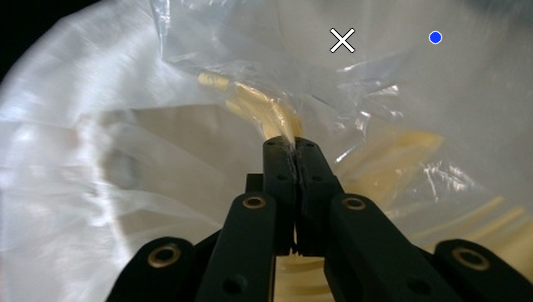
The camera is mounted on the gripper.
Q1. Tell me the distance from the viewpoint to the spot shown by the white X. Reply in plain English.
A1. The spot shown by the white X has a depth from the camera of 16.7 centimeters.

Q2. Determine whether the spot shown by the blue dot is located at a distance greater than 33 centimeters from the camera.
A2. no

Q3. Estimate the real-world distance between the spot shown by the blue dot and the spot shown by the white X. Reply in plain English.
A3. The estimated distance from the spot shown by the white X to the spot shown by the blue dot is 5.5 centimeters.

